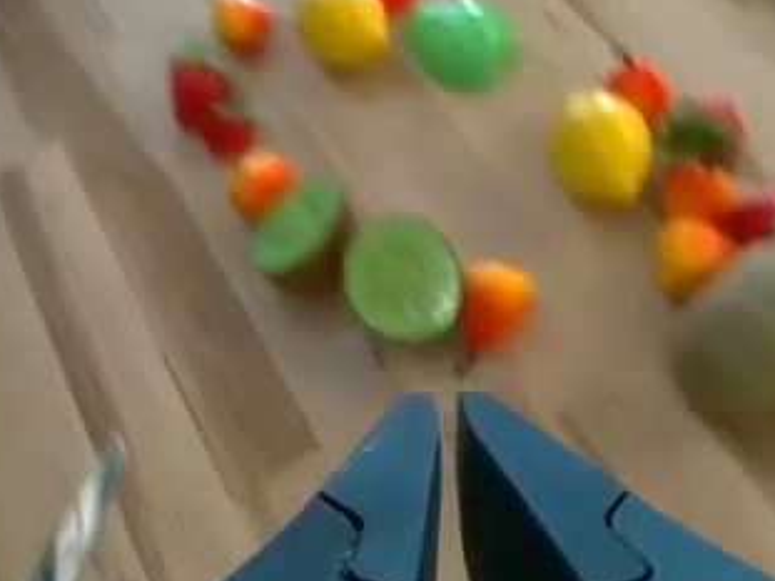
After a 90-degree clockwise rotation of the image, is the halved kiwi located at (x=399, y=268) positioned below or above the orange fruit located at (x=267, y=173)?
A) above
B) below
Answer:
B)
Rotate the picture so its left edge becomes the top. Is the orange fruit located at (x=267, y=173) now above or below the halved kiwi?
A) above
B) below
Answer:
A)
